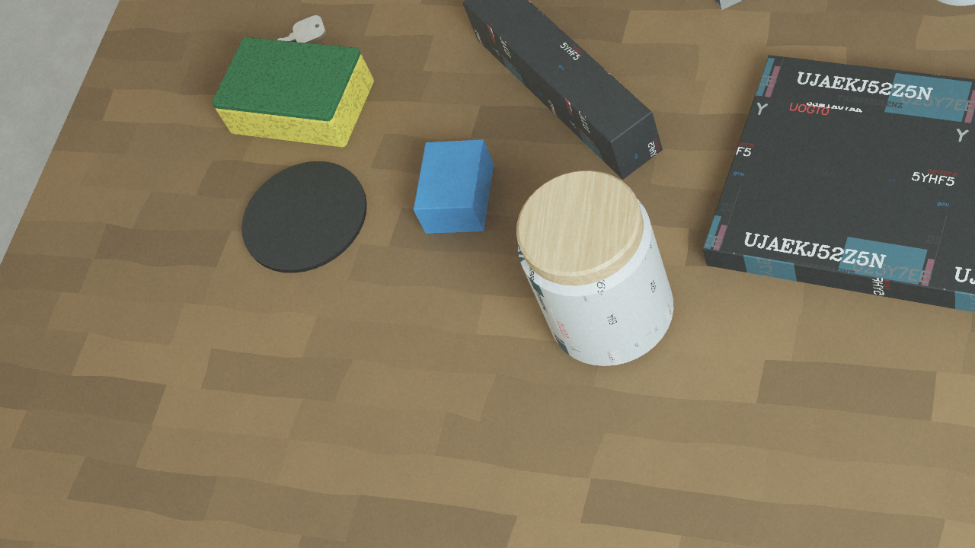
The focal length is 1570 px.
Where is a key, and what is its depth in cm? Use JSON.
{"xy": [307, 30], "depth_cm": 128.1}
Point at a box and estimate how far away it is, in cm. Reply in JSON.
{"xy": [567, 81], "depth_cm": 112.5}
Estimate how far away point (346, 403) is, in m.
1.085
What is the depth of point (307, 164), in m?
1.204
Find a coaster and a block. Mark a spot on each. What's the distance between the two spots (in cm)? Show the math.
Coaster: at (304, 217), depth ≈ 117.7 cm
Block: at (454, 186), depth ≈ 111.9 cm
Gap in the image plane ≈ 11.5 cm
Depth gap = 117.7 − 111.9 = 5.8 cm
Total distance = √(gap in the image plane² + depth gap²) = √(11.5² + 5.8²) = 12.9 cm
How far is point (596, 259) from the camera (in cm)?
95.4
